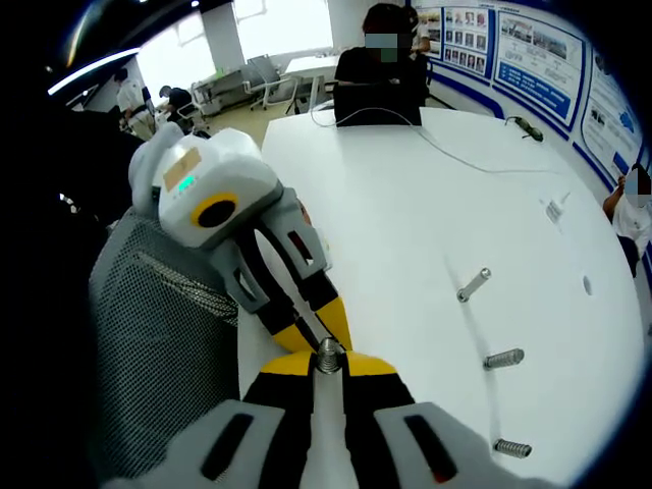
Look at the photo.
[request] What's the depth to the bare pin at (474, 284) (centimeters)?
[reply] 18.1
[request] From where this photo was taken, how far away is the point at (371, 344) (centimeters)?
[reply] 19.7
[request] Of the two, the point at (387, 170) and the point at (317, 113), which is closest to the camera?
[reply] point at (387, 170)
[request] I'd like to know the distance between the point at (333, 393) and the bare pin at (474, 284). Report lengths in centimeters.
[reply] 17.6
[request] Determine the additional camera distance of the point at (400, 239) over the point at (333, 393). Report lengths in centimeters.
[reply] 9.1
